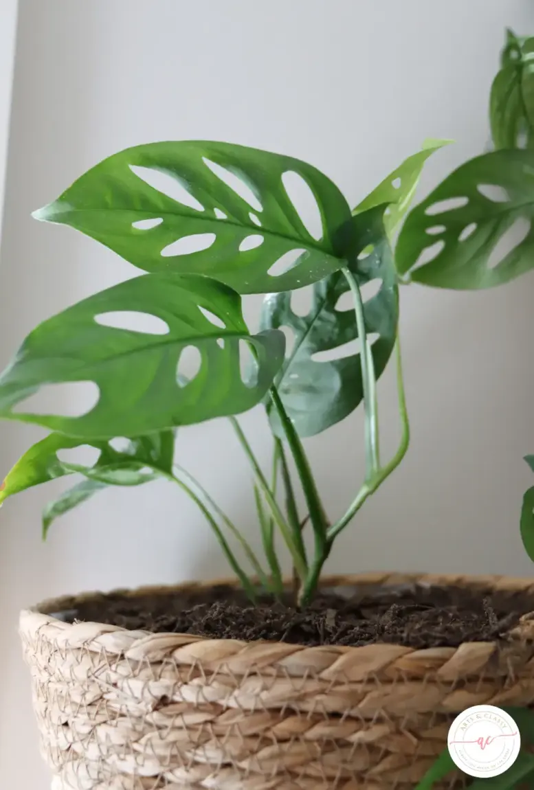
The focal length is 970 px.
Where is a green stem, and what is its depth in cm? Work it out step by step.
Pixel: (366, 383)
Endpoints: (349, 269), (374, 475)
Span in pixels = sqrt((374 - 349)^2 + (475 - 269)^2) = 208 px
True span ≈ 9.3 cm
Depth = focal length * true span / span in pixels = 970 * 9.3 / 208 = 43.4 cm
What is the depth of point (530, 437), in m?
0.650
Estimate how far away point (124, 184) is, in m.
0.394
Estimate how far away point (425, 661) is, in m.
0.364
